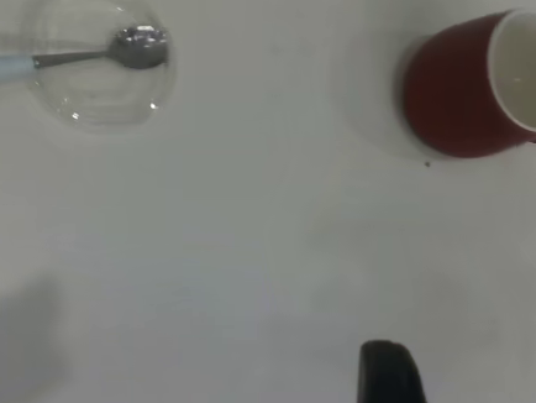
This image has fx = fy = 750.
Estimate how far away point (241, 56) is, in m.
0.483
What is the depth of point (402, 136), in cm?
53.6
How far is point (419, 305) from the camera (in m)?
0.532
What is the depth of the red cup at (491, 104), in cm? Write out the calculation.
Real span ≈ 8.9 cm
Edges: (472, 20), (503, 151)
Span in pixels = √((503 − 472)² + (151 − 20)²) = 135 px
Distance = focal length × real span ÷ span in pixels = 750 × 8.9 ÷ 135 = 49.4 cm
